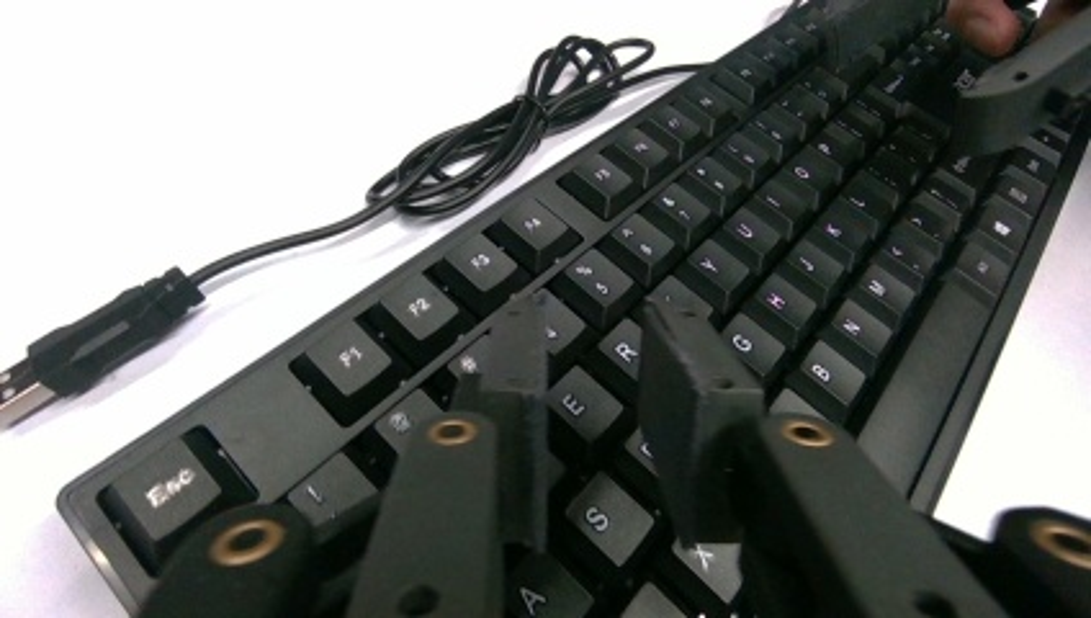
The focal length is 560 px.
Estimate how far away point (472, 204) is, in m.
0.175
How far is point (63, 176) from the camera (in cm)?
15.7
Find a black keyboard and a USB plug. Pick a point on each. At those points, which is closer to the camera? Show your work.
Black keyboard: pixel (775, 204), depth: about 16.7 cm
USB plug: pixel (88, 346), depth: about 12.1 cm
Comparison: 12.1 < 16.7
Answer: USB plug
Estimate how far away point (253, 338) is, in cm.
13.9
